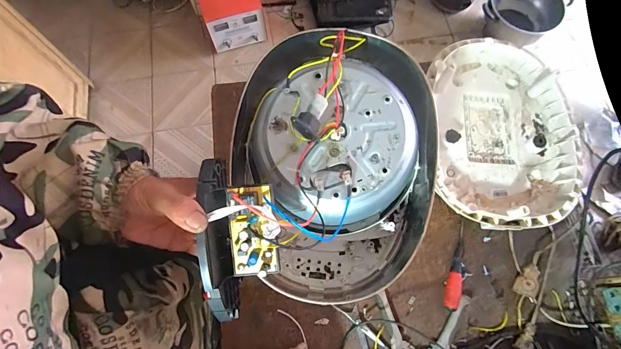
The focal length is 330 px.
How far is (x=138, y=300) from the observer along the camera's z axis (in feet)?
1.10

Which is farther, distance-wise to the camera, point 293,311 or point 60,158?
point 293,311

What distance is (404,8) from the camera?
1.68 m

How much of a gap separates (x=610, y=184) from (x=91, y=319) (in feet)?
6.05

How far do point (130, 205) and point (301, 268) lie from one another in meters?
0.27

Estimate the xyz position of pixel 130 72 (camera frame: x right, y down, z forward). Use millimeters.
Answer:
(-810, -461, 1486)

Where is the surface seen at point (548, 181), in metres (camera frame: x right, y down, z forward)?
(0.404, 0.012, 0.561)

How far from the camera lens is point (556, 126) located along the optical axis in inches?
22.67

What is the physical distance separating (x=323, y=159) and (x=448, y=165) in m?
0.28

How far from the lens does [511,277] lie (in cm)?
53.0

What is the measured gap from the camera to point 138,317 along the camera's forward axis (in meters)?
0.33

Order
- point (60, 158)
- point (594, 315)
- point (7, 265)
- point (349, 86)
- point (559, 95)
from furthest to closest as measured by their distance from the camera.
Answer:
point (559, 95) → point (594, 315) → point (349, 86) → point (60, 158) → point (7, 265)

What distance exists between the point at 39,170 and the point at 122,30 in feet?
5.21

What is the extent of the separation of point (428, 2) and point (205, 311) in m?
1.74

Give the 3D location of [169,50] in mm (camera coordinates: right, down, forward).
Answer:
(-663, -586, 1557)

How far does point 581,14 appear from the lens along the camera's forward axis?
5.315 ft

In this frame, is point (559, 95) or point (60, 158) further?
point (559, 95)

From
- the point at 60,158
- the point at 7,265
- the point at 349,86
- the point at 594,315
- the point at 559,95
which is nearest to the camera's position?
the point at 7,265

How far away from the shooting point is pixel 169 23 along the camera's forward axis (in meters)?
1.58

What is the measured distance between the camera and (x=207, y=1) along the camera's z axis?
1473 millimetres

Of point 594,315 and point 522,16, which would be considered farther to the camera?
point 522,16

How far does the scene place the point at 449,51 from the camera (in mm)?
600

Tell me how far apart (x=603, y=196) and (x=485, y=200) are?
4.215 ft
